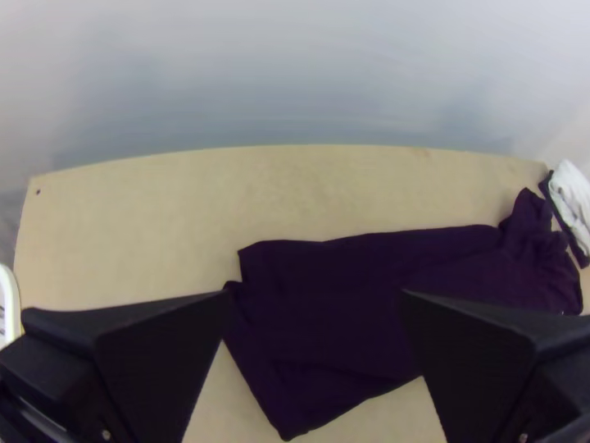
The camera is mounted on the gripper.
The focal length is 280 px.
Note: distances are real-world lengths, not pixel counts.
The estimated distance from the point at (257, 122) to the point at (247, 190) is 208 millimetres.
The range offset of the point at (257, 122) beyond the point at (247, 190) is 155 millimetres.
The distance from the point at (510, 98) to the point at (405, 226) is 560 millimetres.
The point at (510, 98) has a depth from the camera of 524 millimetres.
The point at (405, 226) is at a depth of 345 millimetres.
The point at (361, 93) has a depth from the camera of 466 millimetres.
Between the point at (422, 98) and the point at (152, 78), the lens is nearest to the point at (152, 78).
